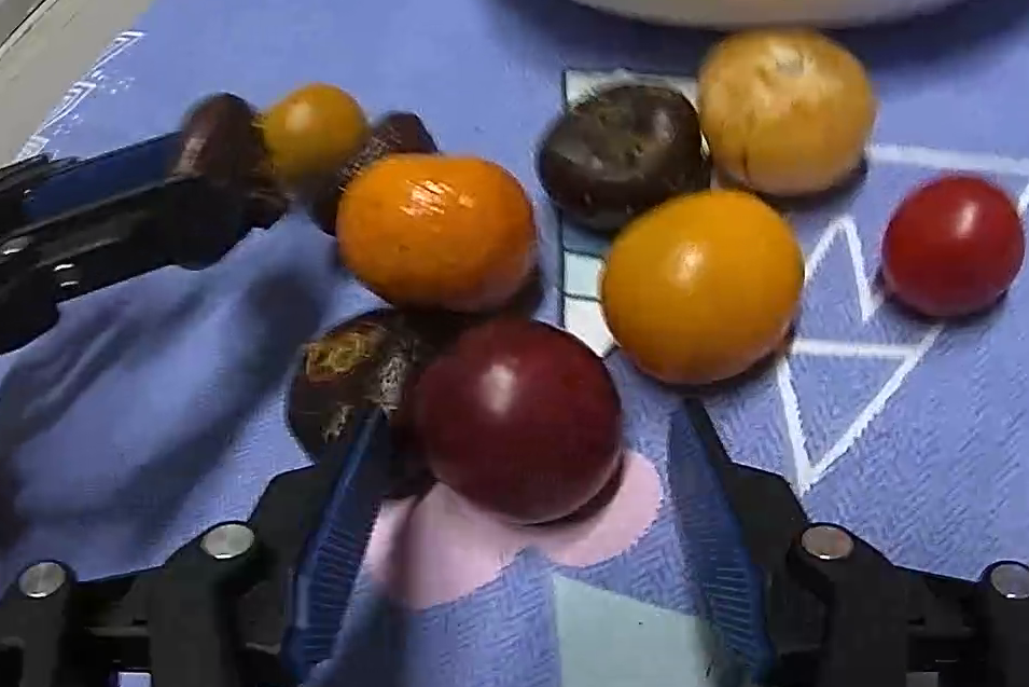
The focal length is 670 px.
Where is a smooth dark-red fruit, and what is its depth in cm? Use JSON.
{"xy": [517, 418], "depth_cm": 11.1}
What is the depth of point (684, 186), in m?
0.152
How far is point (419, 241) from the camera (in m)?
0.138
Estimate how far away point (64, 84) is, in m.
1.047
